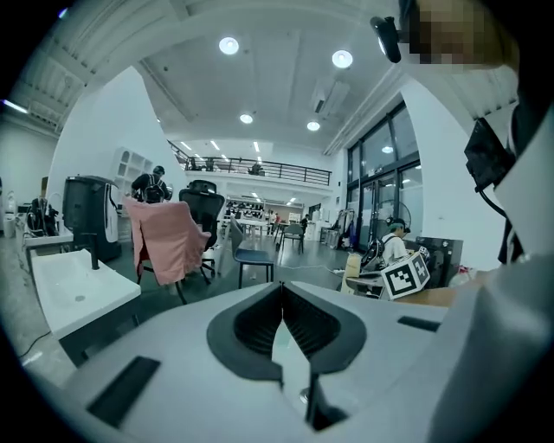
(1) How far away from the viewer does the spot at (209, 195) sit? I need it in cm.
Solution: approx. 135.4 cm
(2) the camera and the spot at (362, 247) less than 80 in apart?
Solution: no
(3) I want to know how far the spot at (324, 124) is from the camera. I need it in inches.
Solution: approx. 187.8 in
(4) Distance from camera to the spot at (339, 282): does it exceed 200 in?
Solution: no
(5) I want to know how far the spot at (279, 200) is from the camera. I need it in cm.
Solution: approx. 726.0 cm
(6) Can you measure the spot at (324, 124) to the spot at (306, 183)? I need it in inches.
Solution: approx. 110.6 in
